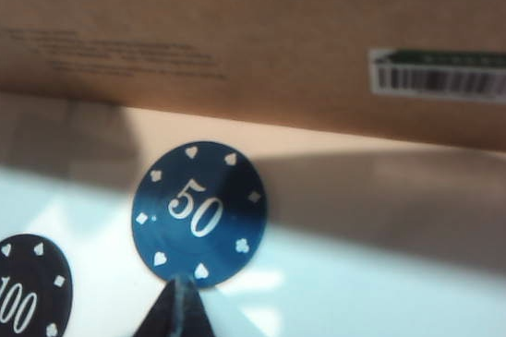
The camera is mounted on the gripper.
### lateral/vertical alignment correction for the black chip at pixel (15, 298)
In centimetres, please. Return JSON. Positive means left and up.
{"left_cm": 5.0, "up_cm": -2.6}

